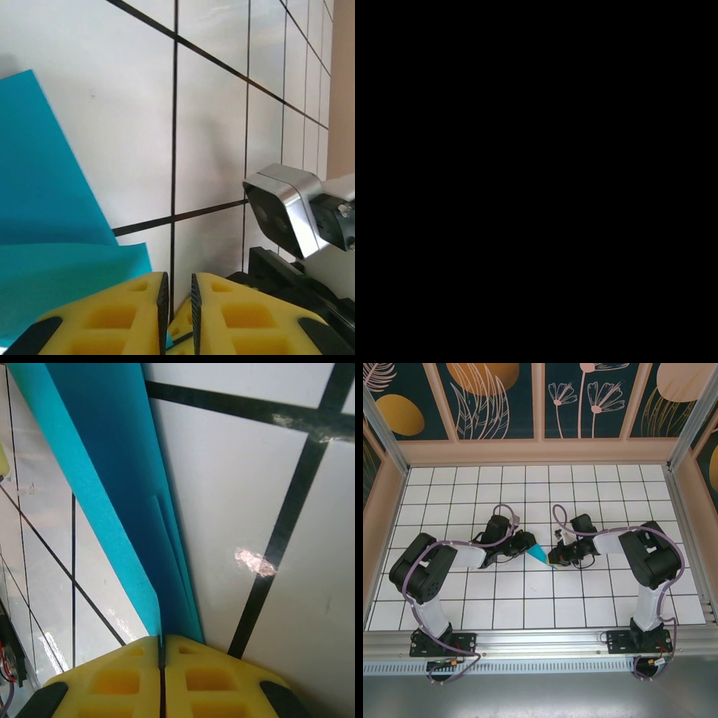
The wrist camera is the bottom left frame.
(1) What's the move from fingertips to the paper at 112,459, per gripper axis (m)? Round it.
Solution: The TCP reaches the paper at 112,459 after a tool-frame translation of 0.01 m left, 0.06 m up and 0.02 m forward.
